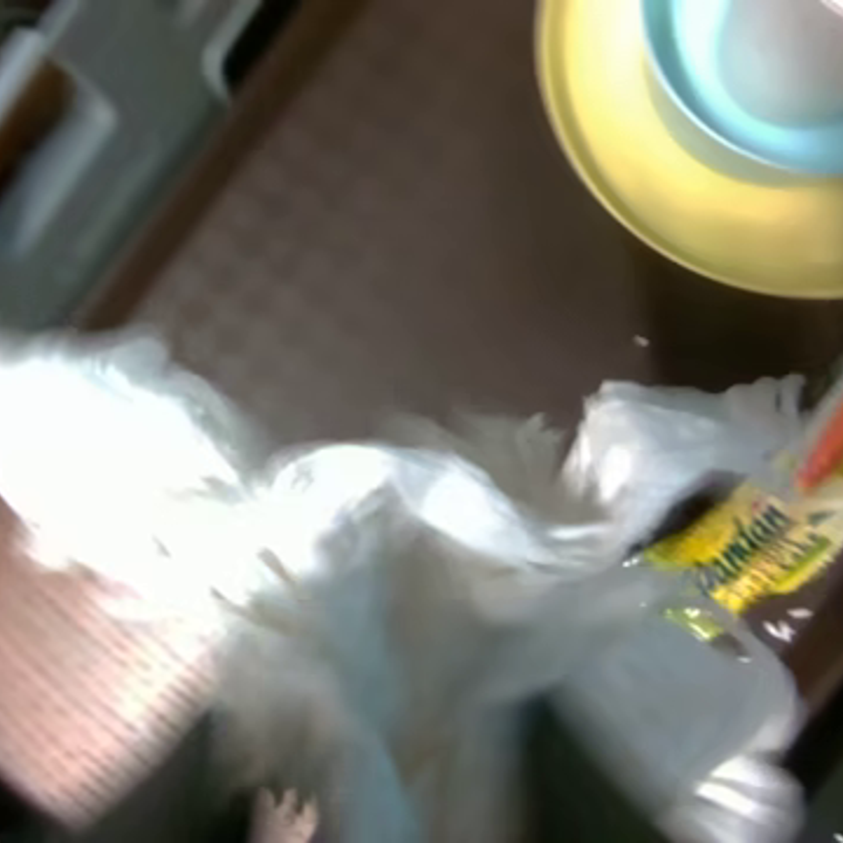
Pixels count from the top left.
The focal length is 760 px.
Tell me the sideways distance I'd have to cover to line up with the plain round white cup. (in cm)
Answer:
12 cm to the right
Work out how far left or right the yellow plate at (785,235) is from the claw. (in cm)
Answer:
15 cm to the right
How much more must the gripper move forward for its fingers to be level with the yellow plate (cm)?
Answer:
20 cm
